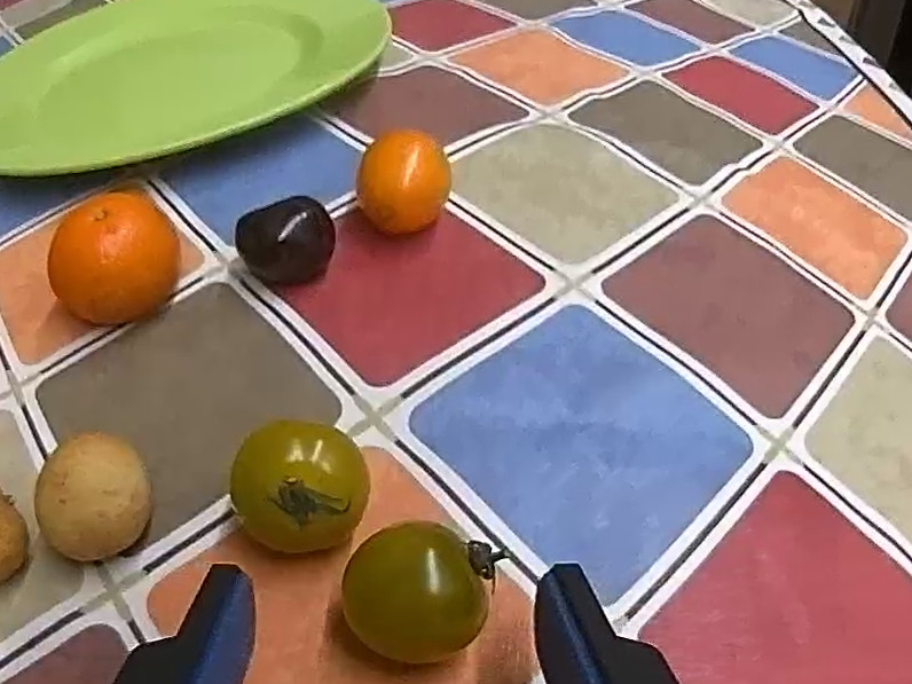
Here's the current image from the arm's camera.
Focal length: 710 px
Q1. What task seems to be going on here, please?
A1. Picking up produce with a gripper

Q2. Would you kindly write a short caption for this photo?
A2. A gripper reaches towards small fruits and vegetables on a colourful checked tablecloth.

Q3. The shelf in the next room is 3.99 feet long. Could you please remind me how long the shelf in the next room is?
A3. The shelf in the next room is 3.99 feet long.

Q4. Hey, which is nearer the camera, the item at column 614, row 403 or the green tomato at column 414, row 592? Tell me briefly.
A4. the green tomato

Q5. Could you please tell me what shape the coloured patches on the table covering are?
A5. Squares with rounded corners

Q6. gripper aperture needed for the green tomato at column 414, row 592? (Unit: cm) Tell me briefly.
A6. Somewhere near 2.9 centimetres.

